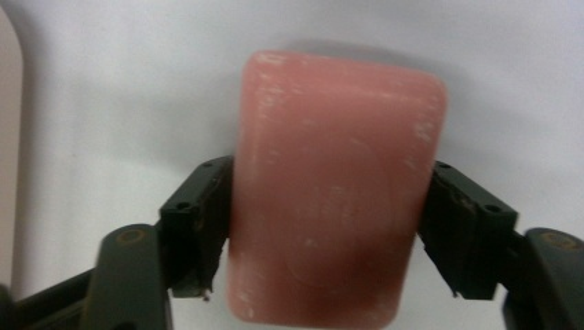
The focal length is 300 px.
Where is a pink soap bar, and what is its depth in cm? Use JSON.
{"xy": [343, 117], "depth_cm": 6.3}
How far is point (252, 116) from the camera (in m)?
0.063
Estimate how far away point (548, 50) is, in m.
0.101
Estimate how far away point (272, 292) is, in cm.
7.3
